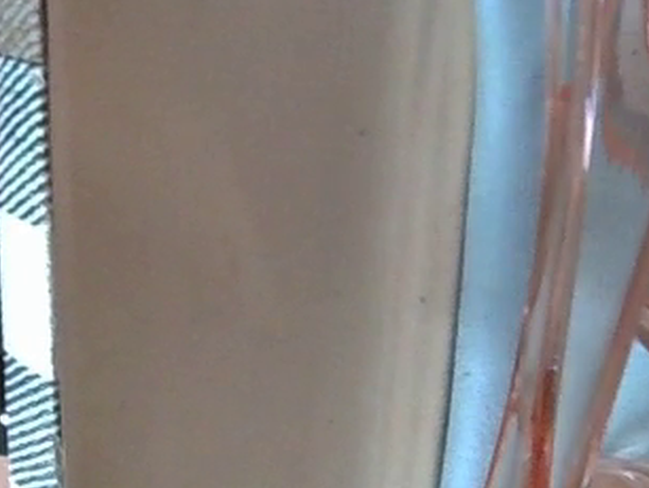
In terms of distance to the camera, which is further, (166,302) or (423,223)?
(423,223)

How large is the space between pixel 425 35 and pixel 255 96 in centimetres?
2.7

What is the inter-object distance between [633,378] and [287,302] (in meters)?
0.050

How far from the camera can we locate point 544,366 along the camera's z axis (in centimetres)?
12.6

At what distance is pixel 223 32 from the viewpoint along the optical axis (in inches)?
3.69

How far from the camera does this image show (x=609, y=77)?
4.48 inches

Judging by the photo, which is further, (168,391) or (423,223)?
(423,223)

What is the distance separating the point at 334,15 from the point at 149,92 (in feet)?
0.092

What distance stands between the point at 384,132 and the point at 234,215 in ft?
0.085

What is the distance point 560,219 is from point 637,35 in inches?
1.05

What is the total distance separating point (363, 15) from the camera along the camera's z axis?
0.106 m

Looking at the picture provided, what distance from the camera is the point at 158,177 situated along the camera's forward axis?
90mm

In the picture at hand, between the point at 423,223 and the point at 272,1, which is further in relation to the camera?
the point at 423,223

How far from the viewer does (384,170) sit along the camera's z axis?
0.375 ft

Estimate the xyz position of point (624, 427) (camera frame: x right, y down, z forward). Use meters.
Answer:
(0.042, 0.026, 0.119)

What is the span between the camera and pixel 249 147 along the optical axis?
0.099 metres

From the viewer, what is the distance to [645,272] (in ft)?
0.360

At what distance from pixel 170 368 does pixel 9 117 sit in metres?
0.034

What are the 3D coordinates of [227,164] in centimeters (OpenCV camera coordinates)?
(-1.1, -0.9, 9.7)

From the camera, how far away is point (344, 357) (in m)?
0.116

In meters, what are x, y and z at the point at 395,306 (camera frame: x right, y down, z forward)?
(0.010, 0.009, 0.120)
